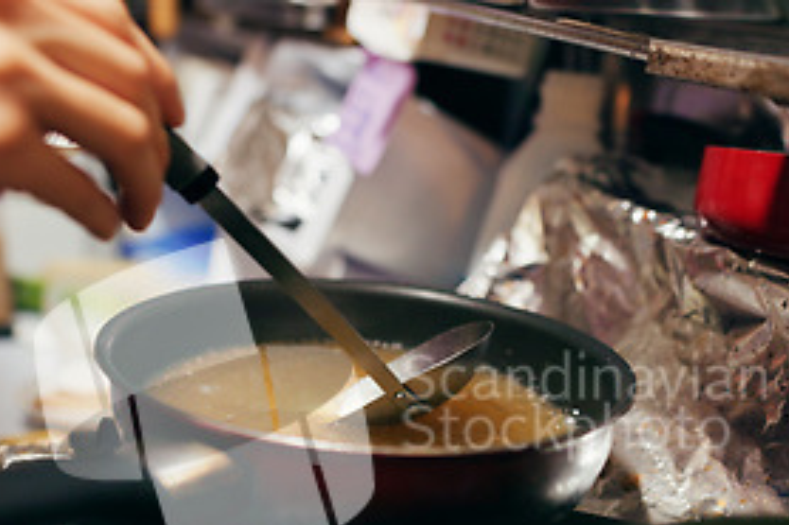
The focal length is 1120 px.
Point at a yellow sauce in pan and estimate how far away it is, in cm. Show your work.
Location: (327, 373)
Edges: (160, 378), (571, 427)
Apparent span = √((571 − 160)² + (427 − 378)²) = 414 px
Physical span ≈ 19.8 cm
Depth = focal length × physical span / apparent span = 1120 × 19.8 / 414 = 53.6 cm
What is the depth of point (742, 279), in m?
0.540
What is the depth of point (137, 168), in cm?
37.2
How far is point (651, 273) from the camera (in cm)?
59.7
